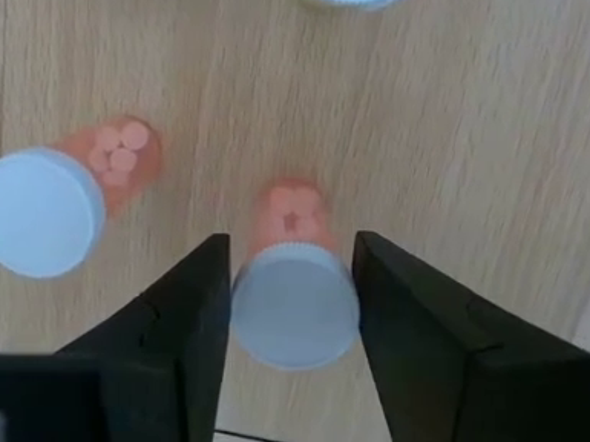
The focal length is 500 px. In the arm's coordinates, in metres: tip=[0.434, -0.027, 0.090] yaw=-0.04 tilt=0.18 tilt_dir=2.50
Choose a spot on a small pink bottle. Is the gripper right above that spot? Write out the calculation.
Small pink bottle: pixel (288, 293)
Spot straight below the gripper: (291, 255)
Offset right in the image: about 0.000 m
Offset up in the image: about -0.003 m
Image right, in the arm's axes = (cos(yaw), sin(yaw)) = (cos(-0.04), sin(-0.04)) = (0.999, -0.040)
Image up, in the arm's axes = (-sin(yaw), cos(yaw)) = (0.040, 0.999)
Move = offset right * image right + offset up * image up = 0.000 * (0.999, -0.040) + (-0.003) * (0.040, 0.999) = (0.000, -0.003) m
Target = tip + move = (0.434, -0.027) + (0.000, -0.003) = (0.434, -0.030) m
Length of the move = sqrt(0.000^2 + (-0.003)^2) = 0.003 m
Lined up (within 0.02 m)? 0.003 < 0.02, so yes
